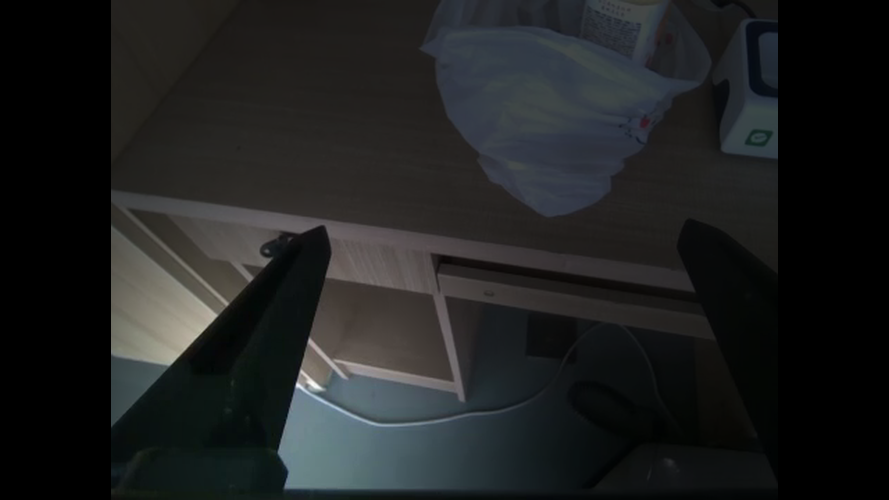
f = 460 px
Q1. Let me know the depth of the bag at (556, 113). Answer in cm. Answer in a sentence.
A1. The distance between the lens and the bag at (556, 113) is 31.6 cm.

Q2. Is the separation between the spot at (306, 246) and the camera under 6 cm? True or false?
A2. false

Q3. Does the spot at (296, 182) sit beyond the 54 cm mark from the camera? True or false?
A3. false

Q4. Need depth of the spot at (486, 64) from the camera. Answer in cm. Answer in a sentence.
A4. In this image, the depth of the spot at (486, 64) is roughly 32.2 cm.

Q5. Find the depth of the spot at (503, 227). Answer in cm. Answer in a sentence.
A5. The spot at (503, 227) sits 35.7 cm from the camera.

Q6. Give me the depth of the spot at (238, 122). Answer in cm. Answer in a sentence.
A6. The spot at (238, 122) has a depth from the camera of 45.3 cm.

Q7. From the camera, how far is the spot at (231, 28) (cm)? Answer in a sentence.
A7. The estimated depth of the spot at (231, 28) from the camera is 54.4 cm.

